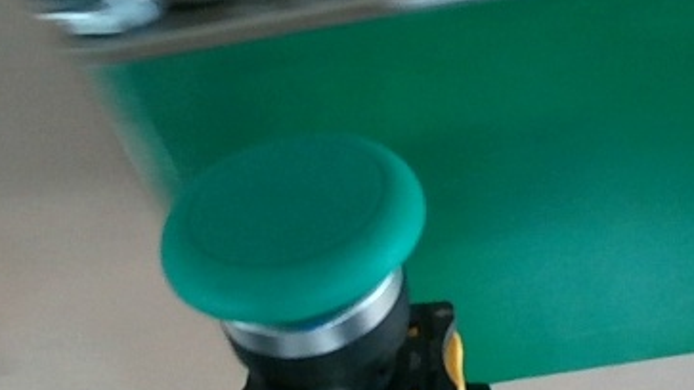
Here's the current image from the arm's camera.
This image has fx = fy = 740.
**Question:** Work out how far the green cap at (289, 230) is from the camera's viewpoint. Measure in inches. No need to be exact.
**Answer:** 4 in.

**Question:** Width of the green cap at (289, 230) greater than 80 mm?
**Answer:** No.

